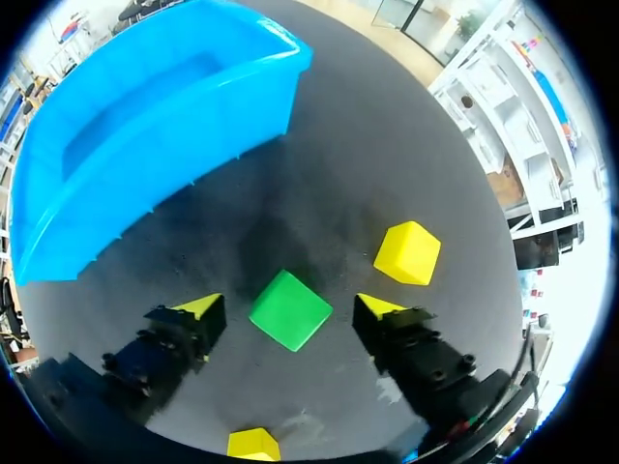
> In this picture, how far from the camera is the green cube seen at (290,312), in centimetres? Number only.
8.9
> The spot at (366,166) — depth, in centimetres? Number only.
13.5
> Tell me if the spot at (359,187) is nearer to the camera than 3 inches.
No
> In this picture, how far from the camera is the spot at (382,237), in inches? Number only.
5.1
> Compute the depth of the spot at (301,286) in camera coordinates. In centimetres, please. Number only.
9.2
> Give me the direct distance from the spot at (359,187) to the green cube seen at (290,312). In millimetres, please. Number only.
91
